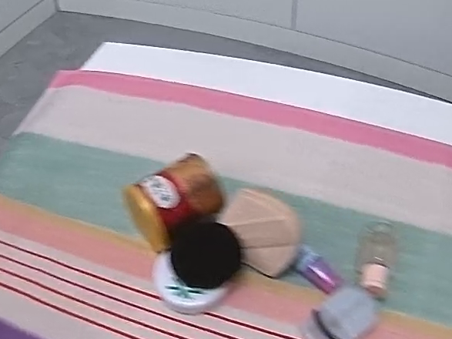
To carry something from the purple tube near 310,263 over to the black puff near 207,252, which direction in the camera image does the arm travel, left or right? left
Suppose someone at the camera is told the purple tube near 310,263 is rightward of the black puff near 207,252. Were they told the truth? yes
